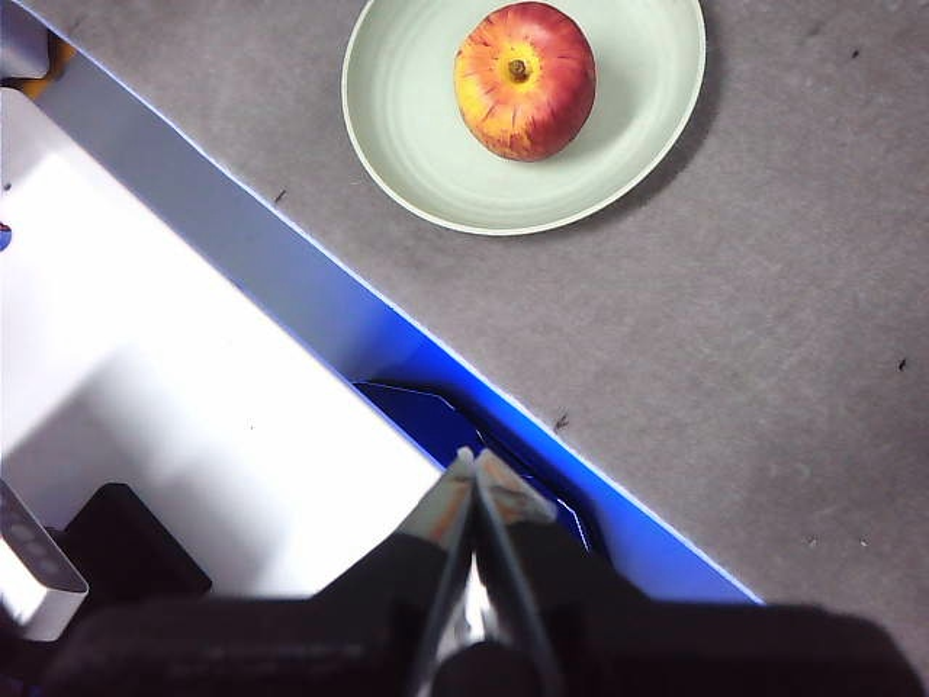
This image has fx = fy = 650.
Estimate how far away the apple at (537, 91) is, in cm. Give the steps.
Actual size ≈ 7.0 cm
Endpoints: (475, 29), (577, 131)
Apparent size = sqrt((577 - 475)^2 + (131 - 29)^2) = 144 px
Distance = focal length * actual size / apparent size = 650 * 7.0 / 144 = 31.6 cm
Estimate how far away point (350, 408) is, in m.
0.364
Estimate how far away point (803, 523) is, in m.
0.308
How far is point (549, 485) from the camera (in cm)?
104.6
